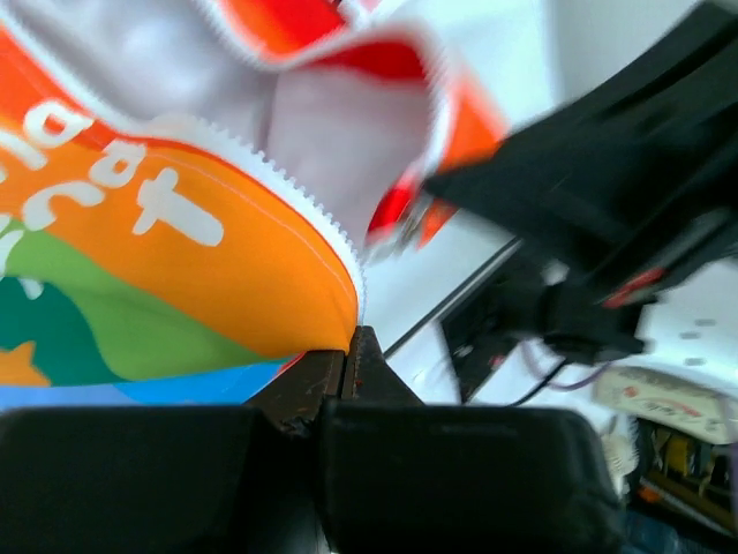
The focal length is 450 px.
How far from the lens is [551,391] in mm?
630

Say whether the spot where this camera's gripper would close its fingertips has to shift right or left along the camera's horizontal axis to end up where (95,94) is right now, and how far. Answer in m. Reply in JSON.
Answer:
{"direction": "left", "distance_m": 0.137}

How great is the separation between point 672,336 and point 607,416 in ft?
1.538

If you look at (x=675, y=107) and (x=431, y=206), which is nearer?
(x=675, y=107)

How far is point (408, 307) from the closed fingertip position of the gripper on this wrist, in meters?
0.270

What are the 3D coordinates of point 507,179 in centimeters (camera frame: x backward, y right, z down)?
(-17.2, 5.3, -3.9)

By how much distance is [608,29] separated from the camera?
21.75 inches

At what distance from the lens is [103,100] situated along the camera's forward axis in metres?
0.237

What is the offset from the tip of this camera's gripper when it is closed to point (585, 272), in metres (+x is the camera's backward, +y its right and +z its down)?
(-0.036, 0.095, -0.020)

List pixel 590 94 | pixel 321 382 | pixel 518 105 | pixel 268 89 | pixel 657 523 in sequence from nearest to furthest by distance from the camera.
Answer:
pixel 321 382 < pixel 590 94 < pixel 268 89 < pixel 518 105 < pixel 657 523

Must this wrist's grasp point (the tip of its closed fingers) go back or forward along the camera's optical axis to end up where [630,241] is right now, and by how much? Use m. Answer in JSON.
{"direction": "forward", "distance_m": 0.025}

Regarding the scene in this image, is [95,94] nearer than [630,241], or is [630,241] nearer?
[630,241]

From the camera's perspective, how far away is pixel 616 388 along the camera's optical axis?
69.7 centimetres

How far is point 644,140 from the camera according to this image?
0.153m

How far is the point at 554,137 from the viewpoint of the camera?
0.535 feet

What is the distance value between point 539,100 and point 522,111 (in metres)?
0.039

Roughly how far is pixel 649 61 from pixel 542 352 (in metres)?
0.489

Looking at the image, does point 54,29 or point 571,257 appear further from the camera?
point 54,29

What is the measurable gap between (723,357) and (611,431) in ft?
1.637

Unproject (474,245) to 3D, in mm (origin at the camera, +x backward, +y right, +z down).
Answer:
(-475, 111, -38)

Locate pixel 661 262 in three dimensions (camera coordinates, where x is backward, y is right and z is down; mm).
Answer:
(-168, 110, -7)

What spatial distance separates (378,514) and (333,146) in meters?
0.335

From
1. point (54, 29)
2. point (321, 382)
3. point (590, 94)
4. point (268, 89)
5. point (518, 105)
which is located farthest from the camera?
point (518, 105)

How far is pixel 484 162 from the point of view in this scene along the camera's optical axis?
0.549 ft

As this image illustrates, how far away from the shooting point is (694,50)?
15.1 centimetres

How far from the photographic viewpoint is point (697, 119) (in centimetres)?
14.3

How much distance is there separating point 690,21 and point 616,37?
48.5cm
